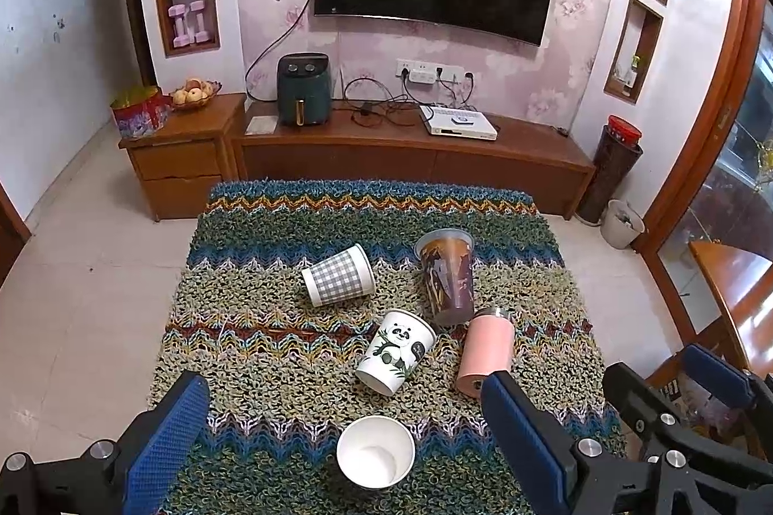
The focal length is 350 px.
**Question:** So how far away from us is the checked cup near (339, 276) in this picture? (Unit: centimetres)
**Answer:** 44.7cm

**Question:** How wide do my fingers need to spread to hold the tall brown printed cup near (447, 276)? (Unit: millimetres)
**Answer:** 68mm

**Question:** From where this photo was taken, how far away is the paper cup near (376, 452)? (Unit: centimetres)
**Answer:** 30.7cm

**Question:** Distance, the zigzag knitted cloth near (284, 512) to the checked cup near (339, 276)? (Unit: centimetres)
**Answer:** 29.6cm

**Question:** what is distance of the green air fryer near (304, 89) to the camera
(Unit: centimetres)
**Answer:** 125.7cm

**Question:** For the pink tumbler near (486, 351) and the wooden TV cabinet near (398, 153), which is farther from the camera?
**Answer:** the wooden TV cabinet

